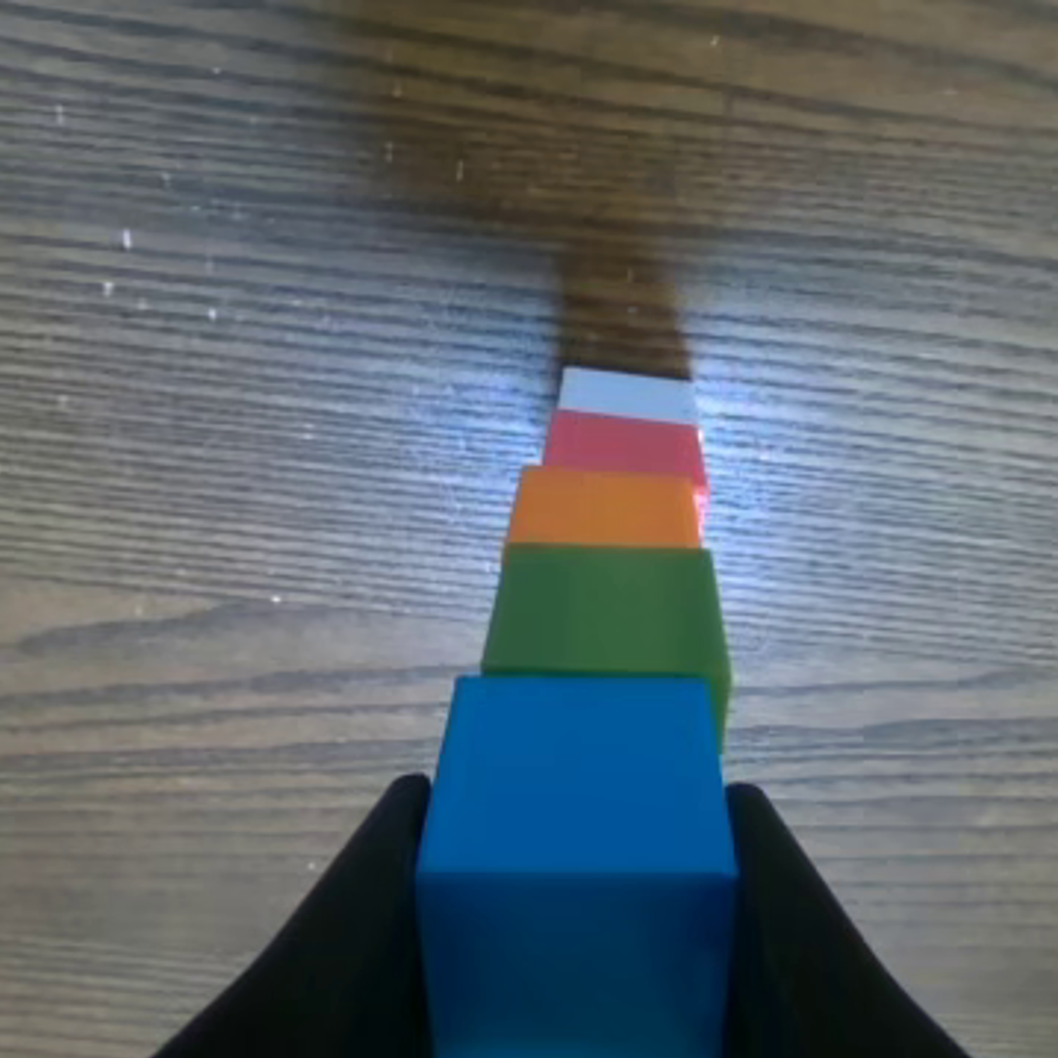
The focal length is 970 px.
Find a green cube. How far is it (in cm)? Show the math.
Pixel: (602, 608)
Opposite edges: (498, 600), (726, 647)
Size in the image = √((726 - 498)² + (647 - 600)²) = 233 px
True size ≈ 2.6 cm
Depth = focal length × true size / size in the image = 970 × 2.6 / 233 = 10.8 cm
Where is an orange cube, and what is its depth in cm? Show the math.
Pixel: (623, 511)
Opposite edges: (518, 505), (697, 511)
Size in the image = √((697 - 518)² + (511 - 505)²) = 179 px
True size ≈ 2.4 cm
Depth = focal length × true size / size in the image = 970 × 2.4 / 179 = 13.0 cm
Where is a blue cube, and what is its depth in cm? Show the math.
Pixel: (576, 864)
Opposite edges: (419, 869), (735, 869)
Size in the image = 735 - 419 = 316 px
True size ≈ 2.4 cm
Depth = focal length × true size / size in the image = 970 × 2.4 / 316 = 7.4 cm
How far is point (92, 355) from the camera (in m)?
0.194
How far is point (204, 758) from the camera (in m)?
0.242
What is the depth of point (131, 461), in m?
0.204
